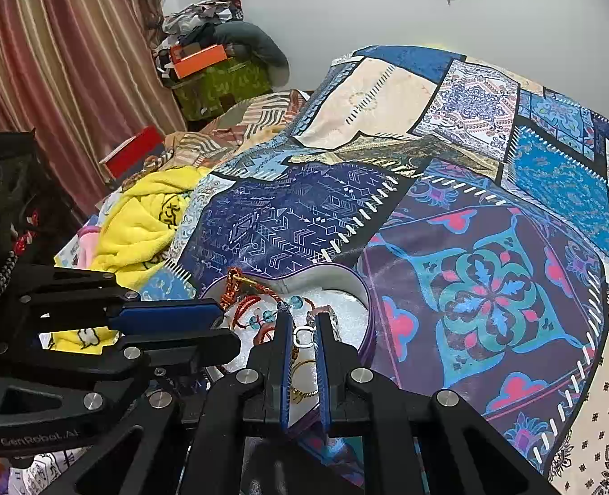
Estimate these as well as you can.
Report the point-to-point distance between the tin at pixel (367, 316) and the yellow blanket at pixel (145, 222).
40.9 cm.
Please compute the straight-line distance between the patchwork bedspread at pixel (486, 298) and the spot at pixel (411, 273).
5.4 cm.
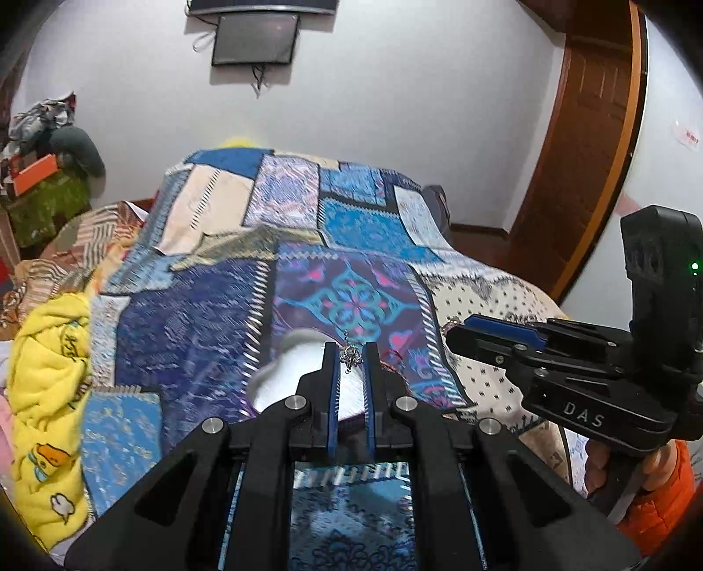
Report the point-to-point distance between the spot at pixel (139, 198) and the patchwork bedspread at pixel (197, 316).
151.1 cm.
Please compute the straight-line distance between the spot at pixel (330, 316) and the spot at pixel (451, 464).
24.7 cm.
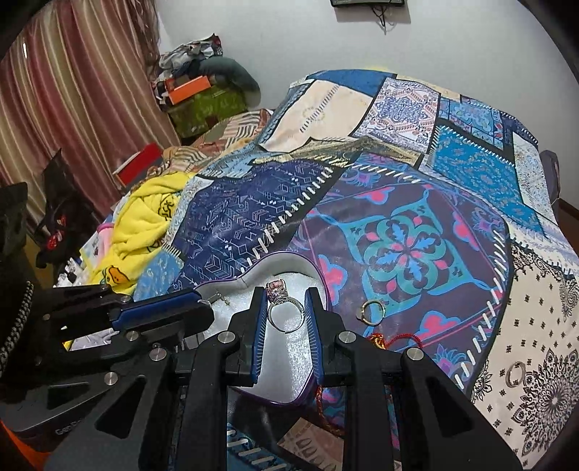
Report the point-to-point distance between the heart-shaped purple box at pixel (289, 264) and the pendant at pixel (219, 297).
5.7 cm.
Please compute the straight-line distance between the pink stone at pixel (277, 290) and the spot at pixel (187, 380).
8.0 cm.
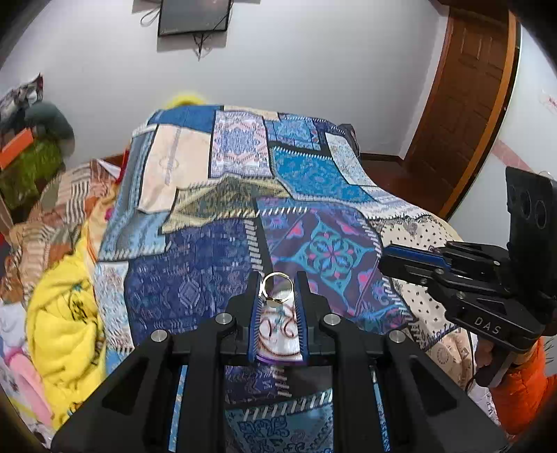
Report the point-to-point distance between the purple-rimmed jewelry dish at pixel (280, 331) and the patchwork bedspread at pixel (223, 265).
11.2 cm.
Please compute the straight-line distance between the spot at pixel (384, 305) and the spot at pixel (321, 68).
151.2 cm.
